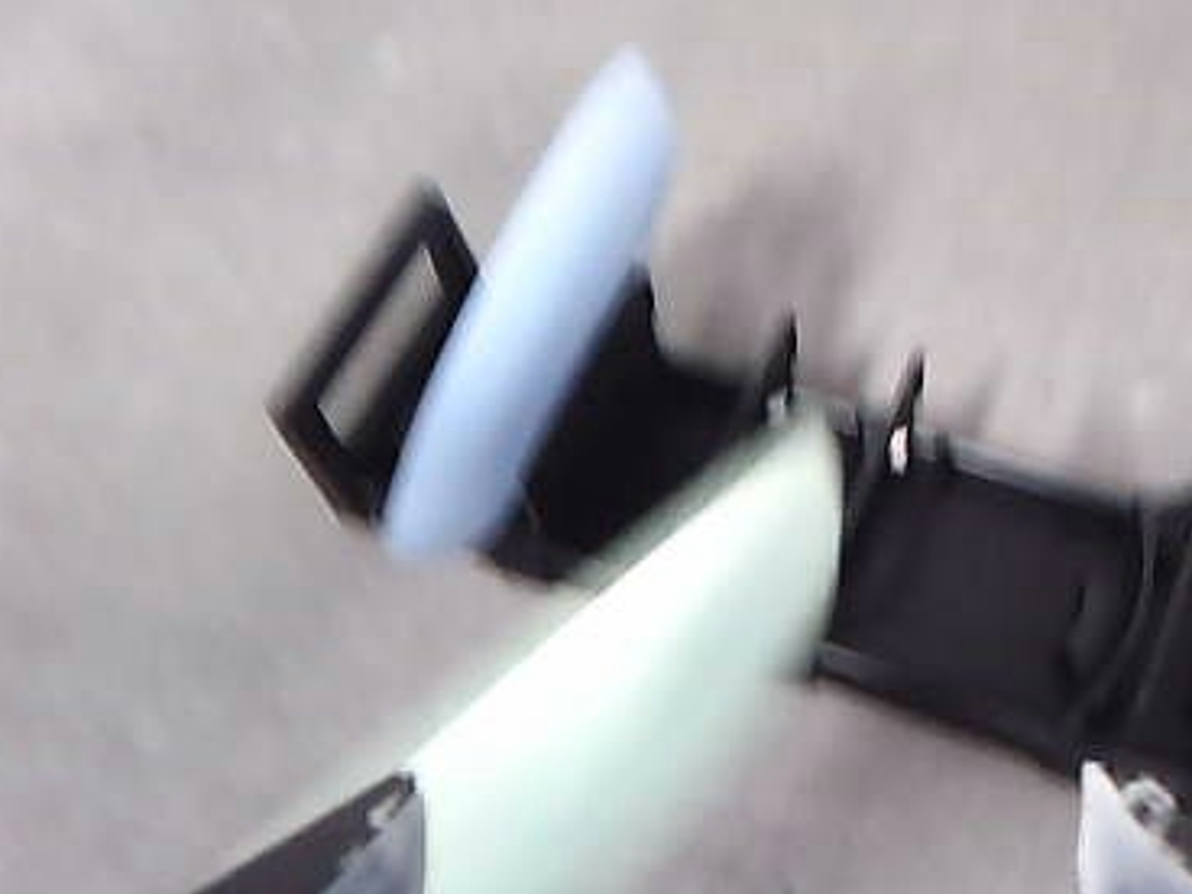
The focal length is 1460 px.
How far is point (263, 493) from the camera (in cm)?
62.8
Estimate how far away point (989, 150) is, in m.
0.690
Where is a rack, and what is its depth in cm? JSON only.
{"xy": [1112, 613], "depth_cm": 55.4}
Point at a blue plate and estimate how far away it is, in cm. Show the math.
Position in the image: (532, 309)
Edges: (408, 556), (660, 85)
Size in the image = sqrt((660 - 408)**2 + (556 - 85)**2) = 534 px
True size ~ 17.8 cm
Depth = focal length * true size / size in the image = 1460 * 17.8 / 534 = 48.7 cm
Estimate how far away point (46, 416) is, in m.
0.654
